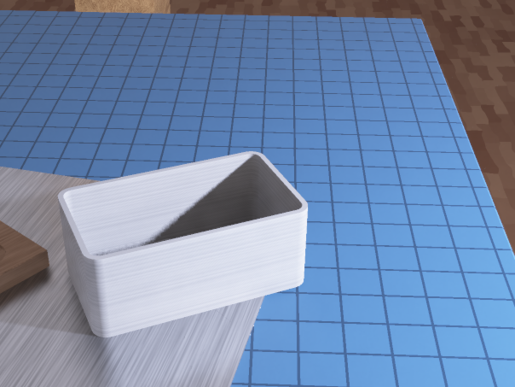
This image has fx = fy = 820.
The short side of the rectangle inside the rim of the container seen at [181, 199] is 9 centimetres.
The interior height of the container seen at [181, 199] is 6 centimetres.
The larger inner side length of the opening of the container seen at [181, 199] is 16 centimetres.
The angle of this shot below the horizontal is 32°.
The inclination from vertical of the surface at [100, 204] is 0°.
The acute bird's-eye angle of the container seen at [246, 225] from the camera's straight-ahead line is 66°.
